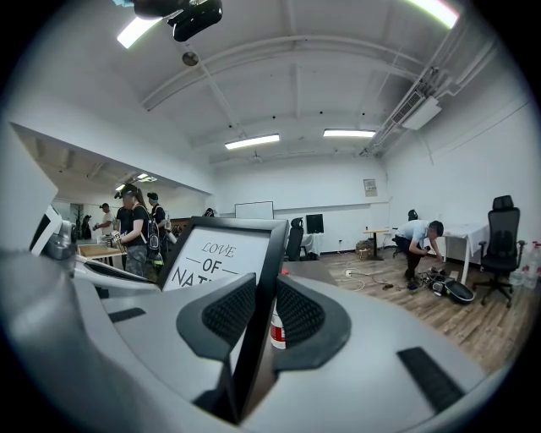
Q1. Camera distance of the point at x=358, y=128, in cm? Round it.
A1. 256 cm from the camera.

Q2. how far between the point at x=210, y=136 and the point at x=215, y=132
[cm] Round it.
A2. ~23 cm

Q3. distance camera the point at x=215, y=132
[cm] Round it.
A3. It's roughly 285 cm from the lens.

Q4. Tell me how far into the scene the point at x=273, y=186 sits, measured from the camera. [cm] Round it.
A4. Its depth is about 392 cm.

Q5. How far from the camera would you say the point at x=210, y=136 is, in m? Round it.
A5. Approximately 2.97 m.

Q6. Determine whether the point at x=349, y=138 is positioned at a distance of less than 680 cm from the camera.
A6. yes

